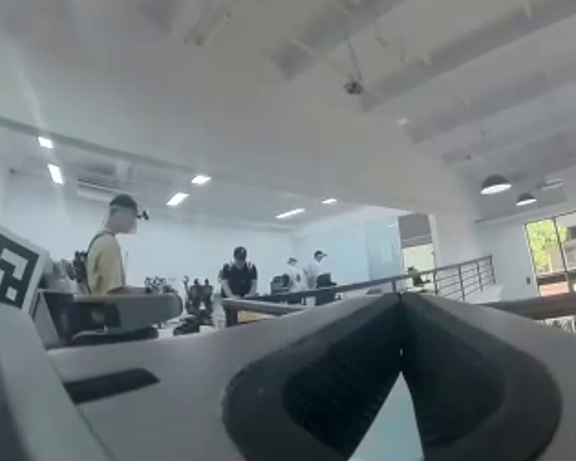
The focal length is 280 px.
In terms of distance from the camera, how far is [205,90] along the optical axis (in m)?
2.895

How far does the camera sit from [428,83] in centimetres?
341.9

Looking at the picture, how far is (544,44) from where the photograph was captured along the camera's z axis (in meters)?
2.017

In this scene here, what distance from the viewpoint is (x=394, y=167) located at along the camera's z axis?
184.97 inches

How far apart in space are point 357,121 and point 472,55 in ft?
6.993

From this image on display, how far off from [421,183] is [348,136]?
2160 millimetres

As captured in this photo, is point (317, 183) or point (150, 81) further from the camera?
point (317, 183)

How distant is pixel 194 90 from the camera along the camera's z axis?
2833 millimetres

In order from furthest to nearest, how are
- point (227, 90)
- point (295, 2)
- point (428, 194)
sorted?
point (428, 194), point (227, 90), point (295, 2)

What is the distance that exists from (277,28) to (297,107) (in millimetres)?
1083

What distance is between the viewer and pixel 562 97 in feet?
9.215

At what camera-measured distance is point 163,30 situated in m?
2.610

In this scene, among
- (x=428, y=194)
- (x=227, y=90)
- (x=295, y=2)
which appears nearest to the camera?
(x=295, y=2)

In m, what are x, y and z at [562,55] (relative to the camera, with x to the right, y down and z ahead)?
(3.776, -2.417, 2.066)

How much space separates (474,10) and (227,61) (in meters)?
3.027

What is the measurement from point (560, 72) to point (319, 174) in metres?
4.296

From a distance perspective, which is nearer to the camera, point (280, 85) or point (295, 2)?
point (295, 2)

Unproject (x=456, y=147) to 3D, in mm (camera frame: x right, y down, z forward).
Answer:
(3659, -1773, 5149)

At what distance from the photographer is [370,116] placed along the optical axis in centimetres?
438.6

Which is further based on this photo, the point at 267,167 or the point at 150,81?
the point at 267,167

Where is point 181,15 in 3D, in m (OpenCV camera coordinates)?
(-1.279, -2.045, 2.439)

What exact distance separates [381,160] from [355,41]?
7.174 feet

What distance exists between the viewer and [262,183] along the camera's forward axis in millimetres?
3379
